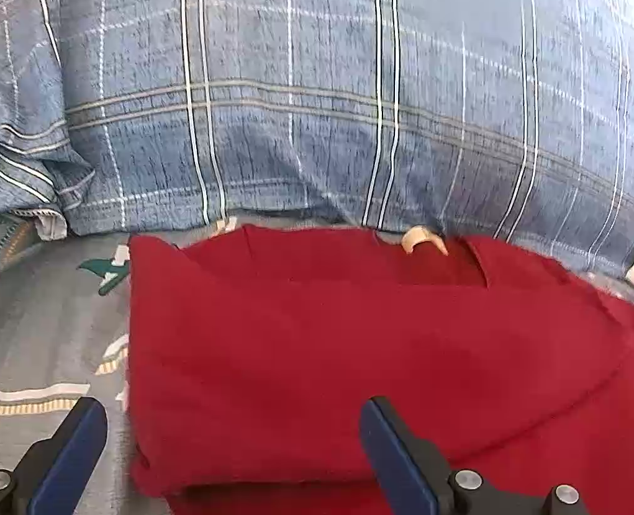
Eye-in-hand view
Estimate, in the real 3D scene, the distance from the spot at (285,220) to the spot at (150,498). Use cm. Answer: 23.3 centimetres
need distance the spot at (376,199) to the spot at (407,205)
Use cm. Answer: 2.9 centimetres
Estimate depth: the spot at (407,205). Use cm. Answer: 33.0 centimetres
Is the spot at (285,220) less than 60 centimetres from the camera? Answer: yes
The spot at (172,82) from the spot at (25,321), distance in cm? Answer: 20.7 centimetres
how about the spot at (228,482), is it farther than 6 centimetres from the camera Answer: yes
